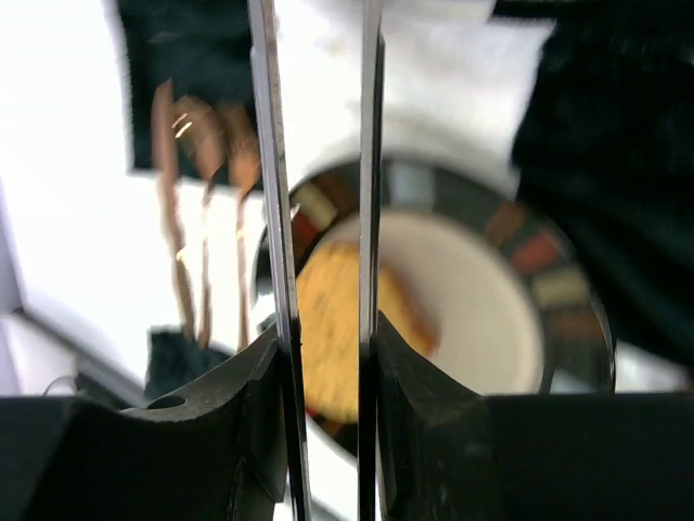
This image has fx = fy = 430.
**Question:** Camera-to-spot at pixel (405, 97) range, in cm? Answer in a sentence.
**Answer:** The spot at pixel (405, 97) has a depth from the camera of 21.5 cm.

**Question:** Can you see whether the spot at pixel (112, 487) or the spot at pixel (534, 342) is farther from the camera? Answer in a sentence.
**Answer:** Of the spot at pixel (112, 487) and the spot at pixel (534, 342), the more remote from the camera is the spot at pixel (534, 342).

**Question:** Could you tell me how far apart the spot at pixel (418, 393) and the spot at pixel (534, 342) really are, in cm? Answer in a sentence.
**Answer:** The spot at pixel (418, 393) and the spot at pixel (534, 342) sit about 16.8 cm from each other.

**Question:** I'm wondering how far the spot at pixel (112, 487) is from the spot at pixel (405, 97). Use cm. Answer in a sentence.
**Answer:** The distance from the spot at pixel (405, 97) to the spot at pixel (112, 487) is 21.1 cm.

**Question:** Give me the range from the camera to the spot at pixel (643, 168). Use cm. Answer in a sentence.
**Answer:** The z-distance from the camera to the spot at pixel (643, 168) is 17.3 cm.

